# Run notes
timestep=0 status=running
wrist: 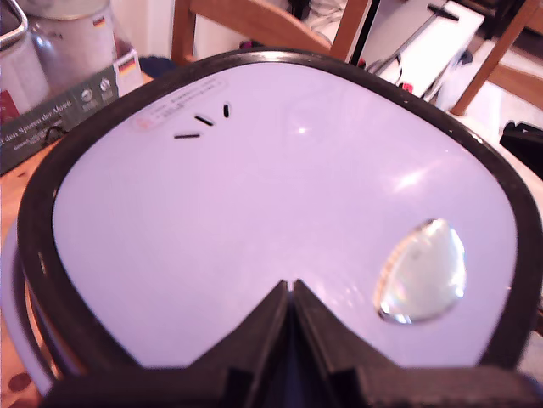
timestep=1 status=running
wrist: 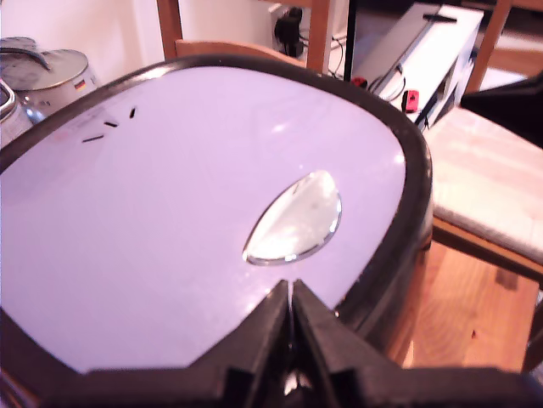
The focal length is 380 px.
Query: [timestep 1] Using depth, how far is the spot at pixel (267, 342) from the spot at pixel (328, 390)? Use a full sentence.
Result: Between the spot at pixel (267, 342) and the spot at pixel (328, 390), the distance is 20 millimetres.
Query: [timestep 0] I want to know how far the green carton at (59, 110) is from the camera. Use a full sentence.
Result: The range from the camera to the green carton at (59, 110) is 417 millimetres.
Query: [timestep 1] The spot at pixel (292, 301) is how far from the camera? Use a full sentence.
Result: The range from the camera to the spot at pixel (292, 301) is 115 millimetres.
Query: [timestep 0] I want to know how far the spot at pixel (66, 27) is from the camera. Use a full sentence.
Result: From the lens, the spot at pixel (66, 27) is about 380 millimetres away.
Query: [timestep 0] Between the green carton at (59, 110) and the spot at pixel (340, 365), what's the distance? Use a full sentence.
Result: The estimated distance from the spot at pixel (340, 365) to the green carton at (59, 110) is 439 millimetres.
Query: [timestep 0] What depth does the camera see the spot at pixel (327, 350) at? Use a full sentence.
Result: The camera sees the spot at pixel (327, 350) at a depth of 85 millimetres.
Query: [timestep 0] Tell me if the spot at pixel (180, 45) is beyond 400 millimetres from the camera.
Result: Yes.
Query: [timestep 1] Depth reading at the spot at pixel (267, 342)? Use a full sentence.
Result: Relative to the camera, the spot at pixel (267, 342) sits at a depth of 90 millimetres.
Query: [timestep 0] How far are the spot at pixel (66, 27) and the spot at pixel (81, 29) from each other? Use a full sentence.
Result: The straight-line distance between the spot at pixel (66, 27) and the spot at pixel (81, 29) is 13 millimetres.
